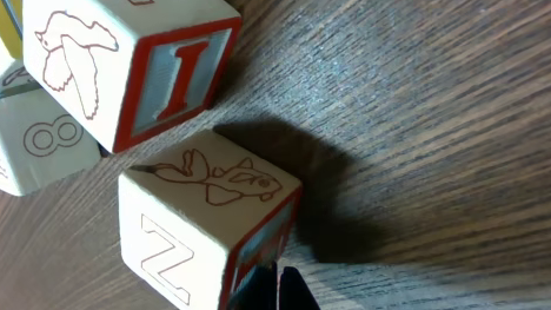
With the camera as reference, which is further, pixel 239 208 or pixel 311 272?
pixel 311 272

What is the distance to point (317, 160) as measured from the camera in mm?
88

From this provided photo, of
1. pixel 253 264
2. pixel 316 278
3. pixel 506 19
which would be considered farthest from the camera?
pixel 316 278

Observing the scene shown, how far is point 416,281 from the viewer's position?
0.087m

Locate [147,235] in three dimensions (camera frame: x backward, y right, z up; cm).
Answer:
(-7.8, -2.6, -1.6)

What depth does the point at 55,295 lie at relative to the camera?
236 mm

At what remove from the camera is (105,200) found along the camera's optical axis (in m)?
0.152

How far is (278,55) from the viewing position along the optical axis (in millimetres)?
82

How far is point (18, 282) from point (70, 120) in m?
0.213

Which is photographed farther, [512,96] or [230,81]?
[230,81]

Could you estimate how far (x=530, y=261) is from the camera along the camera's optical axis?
71 millimetres

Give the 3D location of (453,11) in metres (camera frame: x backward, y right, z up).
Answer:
(-0.061, 0.029, 0.023)

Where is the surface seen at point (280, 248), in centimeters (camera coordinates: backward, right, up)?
(-9.6, 0.1, -2.3)

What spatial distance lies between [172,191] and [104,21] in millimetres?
33

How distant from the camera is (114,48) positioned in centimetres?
6.4

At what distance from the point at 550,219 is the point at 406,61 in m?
0.037

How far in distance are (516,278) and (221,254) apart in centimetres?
5.7

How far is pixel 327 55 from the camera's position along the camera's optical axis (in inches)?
3.00

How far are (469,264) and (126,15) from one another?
0.263ft

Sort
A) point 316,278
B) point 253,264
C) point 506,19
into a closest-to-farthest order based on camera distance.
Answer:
point 506,19 < point 253,264 < point 316,278

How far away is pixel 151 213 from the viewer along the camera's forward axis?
0.075m

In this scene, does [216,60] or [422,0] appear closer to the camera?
[422,0]
